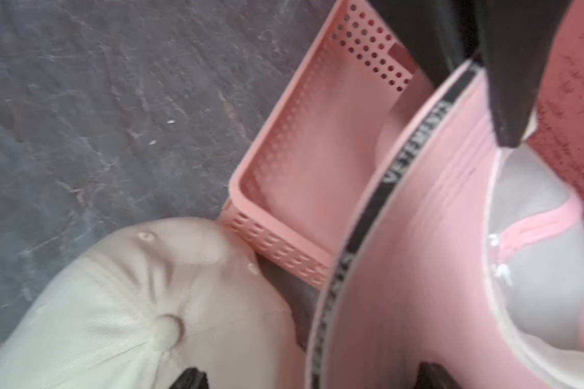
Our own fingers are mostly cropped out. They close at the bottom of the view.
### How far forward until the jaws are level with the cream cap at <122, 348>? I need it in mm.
41 mm

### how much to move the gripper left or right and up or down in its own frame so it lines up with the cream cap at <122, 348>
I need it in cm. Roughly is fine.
8 cm left, 3 cm down

